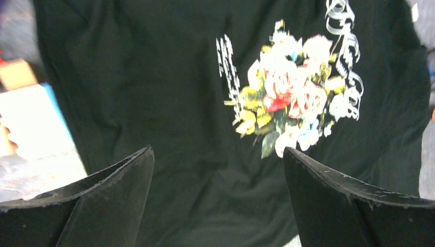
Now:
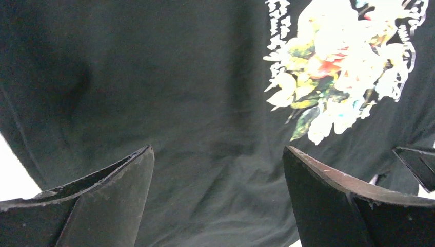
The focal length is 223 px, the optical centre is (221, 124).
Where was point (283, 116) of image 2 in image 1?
[250, 141]
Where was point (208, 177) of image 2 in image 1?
[197, 186]
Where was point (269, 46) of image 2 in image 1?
[229, 96]
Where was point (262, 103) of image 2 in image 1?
[231, 132]
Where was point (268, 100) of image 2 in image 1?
[236, 131]
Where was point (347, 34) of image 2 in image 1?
[289, 78]
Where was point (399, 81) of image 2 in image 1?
[354, 102]
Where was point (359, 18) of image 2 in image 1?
[297, 67]
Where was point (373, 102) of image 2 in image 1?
[332, 122]
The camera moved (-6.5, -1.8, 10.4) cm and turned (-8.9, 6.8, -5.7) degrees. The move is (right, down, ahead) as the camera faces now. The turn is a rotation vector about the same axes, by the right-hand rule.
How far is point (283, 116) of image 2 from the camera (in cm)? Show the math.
Same point in image 1: (250, 141)
Lens distortion: small
With the camera's turn undone = (250, 141) rotated by (8.9, -6.8, 5.7) degrees = (223, 108)
Shift in x = 223 - 283 = -60 px
Pixels from centre = 223 - 221 = 2 px
Depth = (focal length * move right - pixels from centre * move ahead) / shift = (223 * (-6.5) - 2 * 10.4) / (-60) = (-1449.5 - 20.8) / (-60) = -1470.3 / (-60) = 24.5 cm
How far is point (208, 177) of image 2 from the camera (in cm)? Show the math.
Same point in image 1: (197, 186)
Lens distortion: small
With the camera's turn undone = (197, 186) rotated by (8.9, -6.8, 5.7) degrees = (167, 147)
Shift in x = 167 - 208 = -41 px
Pixels from centre = 167 - 221 = -54 px
Depth = (focal length * move right - pixels from centre * move ahead) / shift = (223 * (-6.5) - (-54) * 10.4) / (-41) = (-1449.5 - (-561.6)) / (-41) = -887.9 / (-41) = 21.7 cm
